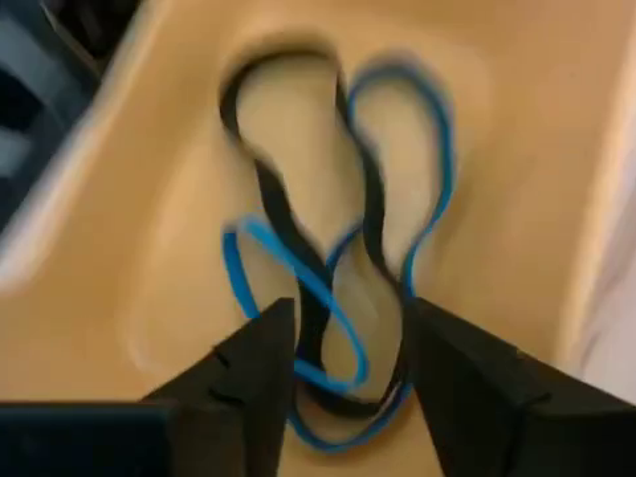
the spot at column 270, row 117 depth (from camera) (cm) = 18.8
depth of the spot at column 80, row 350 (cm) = 13.8
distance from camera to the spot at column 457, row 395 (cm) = 7.7
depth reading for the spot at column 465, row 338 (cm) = 8.1
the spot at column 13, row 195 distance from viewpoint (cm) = 18.8
